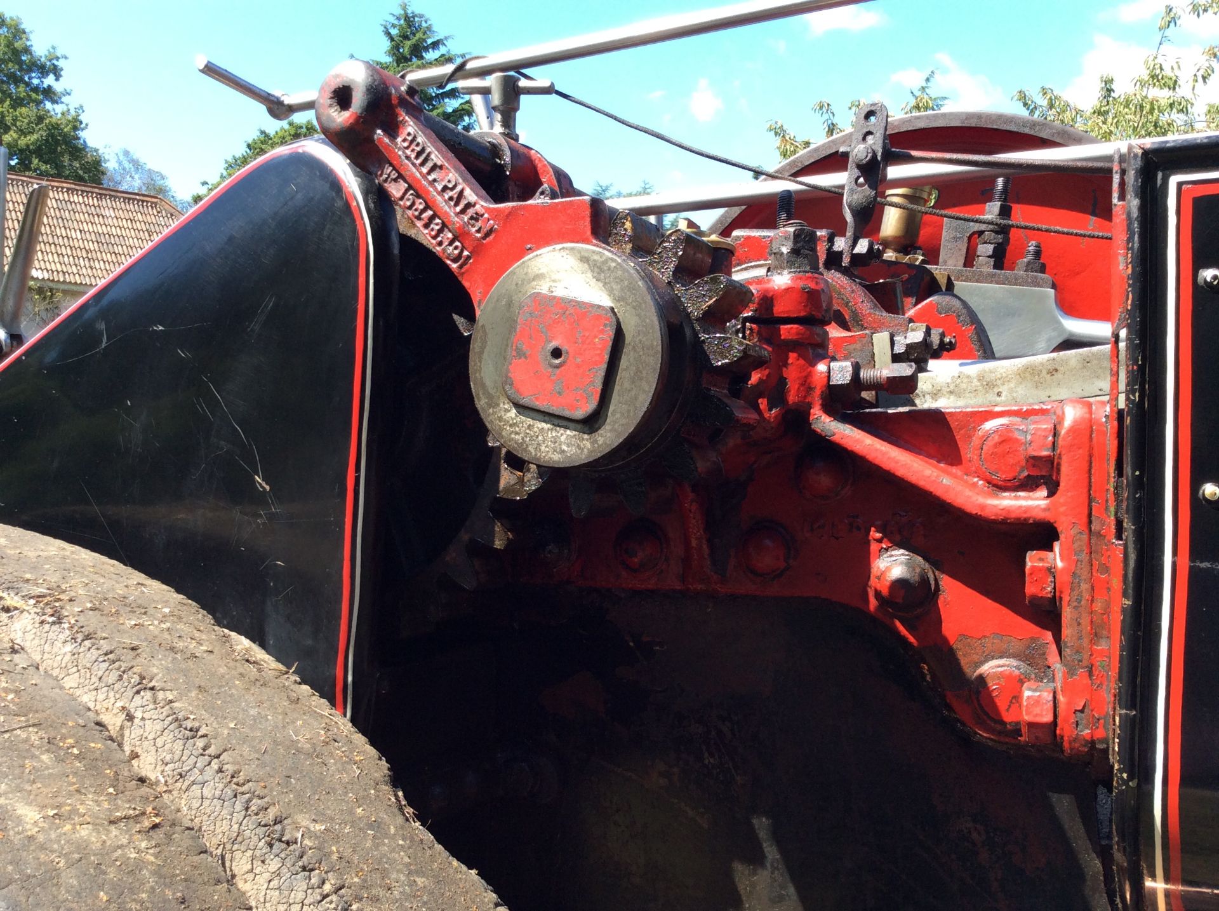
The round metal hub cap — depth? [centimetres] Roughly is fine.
~97 centimeters
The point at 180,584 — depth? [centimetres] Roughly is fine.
~115 centimeters
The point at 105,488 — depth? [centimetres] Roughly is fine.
~117 centimeters
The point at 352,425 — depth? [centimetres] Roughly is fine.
~108 centimeters
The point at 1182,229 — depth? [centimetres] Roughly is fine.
~91 centimeters
